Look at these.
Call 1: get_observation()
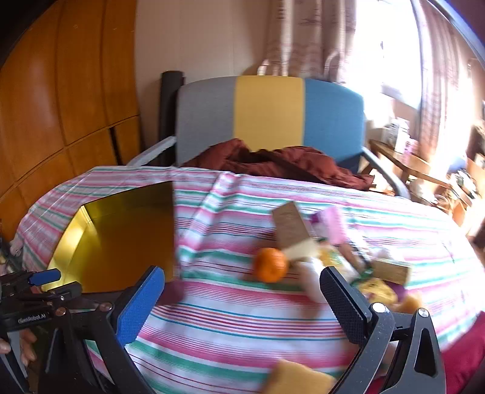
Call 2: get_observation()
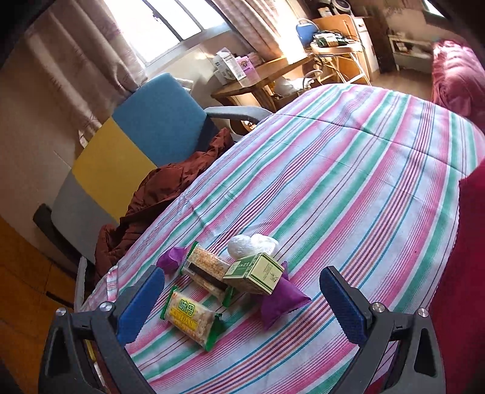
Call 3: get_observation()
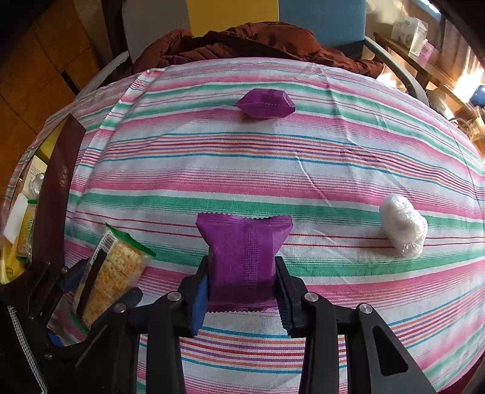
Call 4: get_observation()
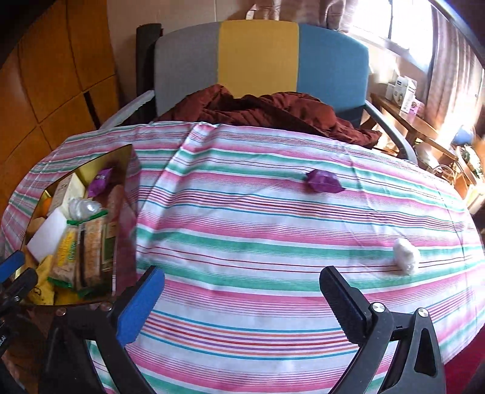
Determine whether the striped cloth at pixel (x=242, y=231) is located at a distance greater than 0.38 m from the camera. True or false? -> false
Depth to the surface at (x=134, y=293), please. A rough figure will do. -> 0.08 m from the camera.
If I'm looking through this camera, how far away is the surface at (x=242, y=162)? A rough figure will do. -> It's roughly 0.32 m from the lens.
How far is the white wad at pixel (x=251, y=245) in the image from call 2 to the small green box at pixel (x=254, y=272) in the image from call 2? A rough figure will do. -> Estimated: 0.06 m.
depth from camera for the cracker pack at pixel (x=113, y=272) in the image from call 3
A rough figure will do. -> Looks like 0.11 m.
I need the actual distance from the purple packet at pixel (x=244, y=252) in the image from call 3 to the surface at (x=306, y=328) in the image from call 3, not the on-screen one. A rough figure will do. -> Estimated: 0.05 m.
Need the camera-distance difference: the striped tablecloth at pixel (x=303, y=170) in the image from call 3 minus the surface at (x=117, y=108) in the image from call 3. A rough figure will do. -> -0.08 m.
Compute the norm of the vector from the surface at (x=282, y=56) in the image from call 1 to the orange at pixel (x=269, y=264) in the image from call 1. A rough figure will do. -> About 1.20 m.
